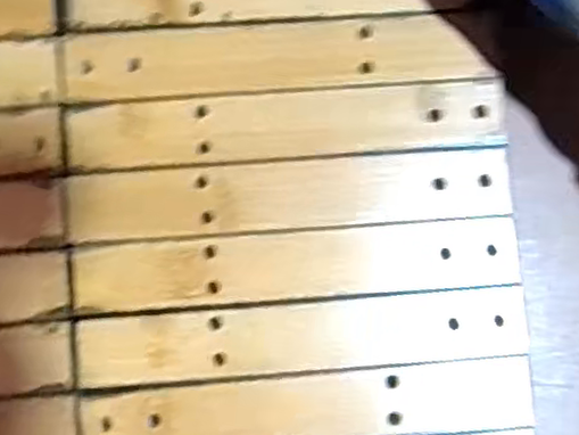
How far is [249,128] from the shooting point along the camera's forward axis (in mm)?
304

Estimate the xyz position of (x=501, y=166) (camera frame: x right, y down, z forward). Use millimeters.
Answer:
(88, -21, 311)

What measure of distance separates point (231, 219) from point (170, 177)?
30 mm

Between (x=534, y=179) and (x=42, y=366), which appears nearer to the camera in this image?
(x=42, y=366)

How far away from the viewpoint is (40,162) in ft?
0.963

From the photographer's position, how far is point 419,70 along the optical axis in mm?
310

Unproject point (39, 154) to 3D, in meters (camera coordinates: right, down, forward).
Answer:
(-0.101, -0.025, 0.294)

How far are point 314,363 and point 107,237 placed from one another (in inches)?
3.86

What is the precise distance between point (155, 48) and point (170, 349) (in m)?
0.122

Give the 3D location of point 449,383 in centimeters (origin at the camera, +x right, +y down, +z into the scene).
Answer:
(6.5, 6.7, 30.3)

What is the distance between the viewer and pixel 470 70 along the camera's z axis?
31.2cm

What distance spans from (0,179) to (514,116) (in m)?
0.215

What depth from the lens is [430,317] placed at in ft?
0.997

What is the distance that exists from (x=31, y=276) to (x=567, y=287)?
0.226 metres

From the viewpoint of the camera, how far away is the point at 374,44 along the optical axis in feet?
1.019

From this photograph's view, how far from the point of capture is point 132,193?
0.297 meters

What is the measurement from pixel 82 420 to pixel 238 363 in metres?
0.065

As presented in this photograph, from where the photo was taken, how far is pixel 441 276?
0.305 m

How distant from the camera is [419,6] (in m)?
0.312
